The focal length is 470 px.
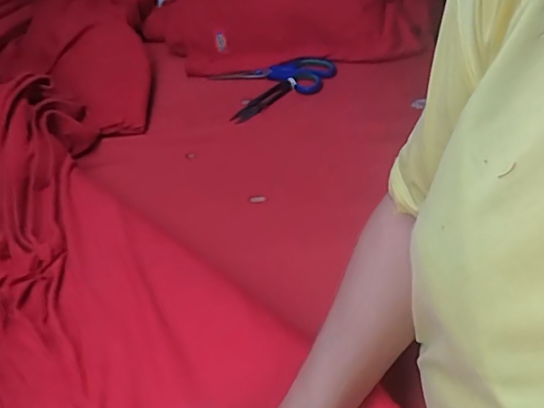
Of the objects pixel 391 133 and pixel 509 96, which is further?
pixel 391 133

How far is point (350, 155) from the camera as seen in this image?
592 millimetres

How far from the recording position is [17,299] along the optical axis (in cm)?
44.1

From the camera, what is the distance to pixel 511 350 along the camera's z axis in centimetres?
20.1

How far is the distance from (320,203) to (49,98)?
14.67 inches

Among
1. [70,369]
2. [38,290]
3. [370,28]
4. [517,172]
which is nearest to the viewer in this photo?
[517,172]

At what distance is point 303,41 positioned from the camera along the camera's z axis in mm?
699

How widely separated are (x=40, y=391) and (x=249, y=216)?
10.19 inches

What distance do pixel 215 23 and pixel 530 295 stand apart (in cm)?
66.6

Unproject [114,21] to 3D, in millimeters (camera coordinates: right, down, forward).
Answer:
(-247, -287, 762)

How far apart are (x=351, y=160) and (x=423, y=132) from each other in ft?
0.902

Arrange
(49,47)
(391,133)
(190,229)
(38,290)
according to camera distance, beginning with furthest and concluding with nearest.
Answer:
1. (49,47)
2. (391,133)
3. (190,229)
4. (38,290)

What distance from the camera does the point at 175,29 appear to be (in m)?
0.757

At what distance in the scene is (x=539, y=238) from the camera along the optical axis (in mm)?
189

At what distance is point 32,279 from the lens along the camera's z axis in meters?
0.456

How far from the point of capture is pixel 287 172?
575 millimetres

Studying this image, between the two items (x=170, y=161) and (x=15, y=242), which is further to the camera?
(x=170, y=161)

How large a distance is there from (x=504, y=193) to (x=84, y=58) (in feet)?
2.112

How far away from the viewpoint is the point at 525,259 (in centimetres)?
19.4

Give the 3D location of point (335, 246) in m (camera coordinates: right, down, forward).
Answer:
(0.069, 0.046, 0.510)

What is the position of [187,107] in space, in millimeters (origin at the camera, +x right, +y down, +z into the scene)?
(-118, -135, 668)

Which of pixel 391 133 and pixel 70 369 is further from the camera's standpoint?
pixel 391 133
